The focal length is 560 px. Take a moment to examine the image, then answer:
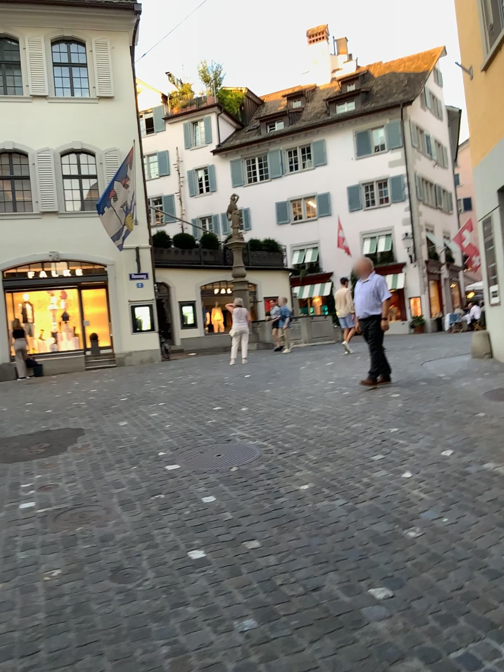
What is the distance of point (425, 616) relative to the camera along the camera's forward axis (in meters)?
2.31

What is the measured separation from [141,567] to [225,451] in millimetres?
2005

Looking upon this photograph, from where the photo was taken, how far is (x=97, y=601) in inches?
99.6

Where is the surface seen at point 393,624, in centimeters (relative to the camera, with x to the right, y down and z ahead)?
(58, 120, 227)

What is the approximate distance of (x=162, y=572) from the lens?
2.76m

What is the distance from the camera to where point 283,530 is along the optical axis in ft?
10.4

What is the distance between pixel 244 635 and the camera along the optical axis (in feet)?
7.40

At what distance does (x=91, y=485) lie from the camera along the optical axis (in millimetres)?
4117

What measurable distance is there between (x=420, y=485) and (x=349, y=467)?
596 mm

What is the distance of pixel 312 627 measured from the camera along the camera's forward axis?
229 cm

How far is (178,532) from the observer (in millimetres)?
3191

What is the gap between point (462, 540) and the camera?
2916 mm

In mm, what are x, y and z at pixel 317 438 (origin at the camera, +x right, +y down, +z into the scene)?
(591, 972, 4961)

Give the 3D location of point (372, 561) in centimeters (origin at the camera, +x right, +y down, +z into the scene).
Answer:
(60, 115, 276)
